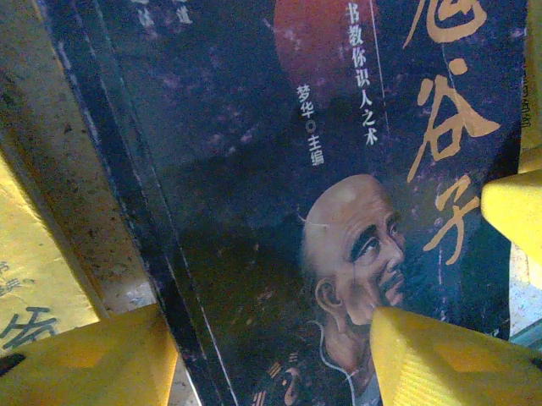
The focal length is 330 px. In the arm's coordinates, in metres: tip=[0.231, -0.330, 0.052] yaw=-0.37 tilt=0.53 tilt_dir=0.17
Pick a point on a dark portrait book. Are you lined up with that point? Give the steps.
Dark portrait book: at (300, 151)
Where the gripper would land: (271, 319)
Error right in the image ≈ 0.008 m
Error up in the image ≈ 0.048 m
Image right, in the arm's axes = (cos(yaw), sin(yaw)) = (cos(-0.37), sin(-0.37)) = (0.932, -0.362)
Image up, in the arm's axes = (-sin(yaw), cos(yaw)) = (0.362, 0.932)
Move = error right * image right + error up * image up = 0.008 * (0.932, -0.362) + 0.048 * (0.362, 0.932) = (0.025, 0.042) m
Target = tip + move = (0.231, -0.330) + (0.025, 0.042) = (0.256, -0.288) m
Distance to move = sqrt(0.025^2 + 0.042^2) = 0.049 m
Lined up (within 0.02 m)? 0.049 >= 0.02, so no
